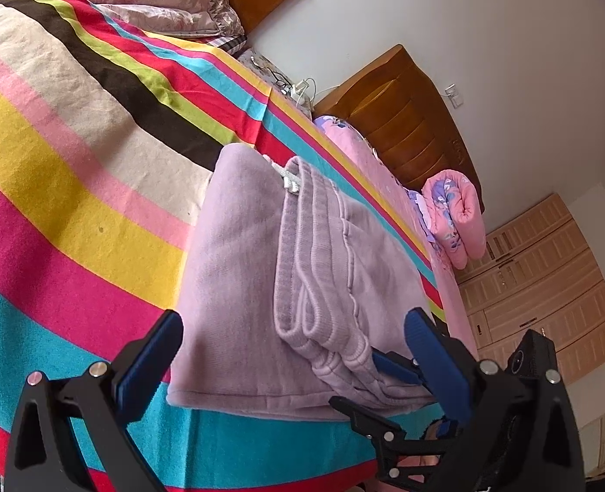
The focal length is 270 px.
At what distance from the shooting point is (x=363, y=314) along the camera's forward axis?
204 millimetres

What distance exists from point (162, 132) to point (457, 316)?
1.626 metres

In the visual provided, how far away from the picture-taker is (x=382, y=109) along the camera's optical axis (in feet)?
4.488

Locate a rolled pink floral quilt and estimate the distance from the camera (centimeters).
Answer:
[457, 216], 145.1 centimeters

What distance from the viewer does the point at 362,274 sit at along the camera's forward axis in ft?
0.717

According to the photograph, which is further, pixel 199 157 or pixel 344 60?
pixel 344 60

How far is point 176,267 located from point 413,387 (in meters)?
0.215

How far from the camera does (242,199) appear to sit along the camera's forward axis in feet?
0.595

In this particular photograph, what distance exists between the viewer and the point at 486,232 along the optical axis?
2.474 meters

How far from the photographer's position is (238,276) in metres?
0.153

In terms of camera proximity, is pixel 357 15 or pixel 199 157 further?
pixel 357 15

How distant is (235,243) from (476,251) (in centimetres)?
195.4

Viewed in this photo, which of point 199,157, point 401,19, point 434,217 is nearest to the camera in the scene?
point 199,157

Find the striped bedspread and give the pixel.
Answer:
[57,168]

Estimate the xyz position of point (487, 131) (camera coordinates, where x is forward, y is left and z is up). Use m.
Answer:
(1.554, -1.421, 0.855)

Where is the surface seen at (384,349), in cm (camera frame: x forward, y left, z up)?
(21.3, -7.0, -8.9)

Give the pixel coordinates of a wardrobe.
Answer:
(543, 277)

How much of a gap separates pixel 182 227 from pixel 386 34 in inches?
63.13

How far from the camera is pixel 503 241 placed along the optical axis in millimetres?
2331

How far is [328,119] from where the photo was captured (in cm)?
132.5
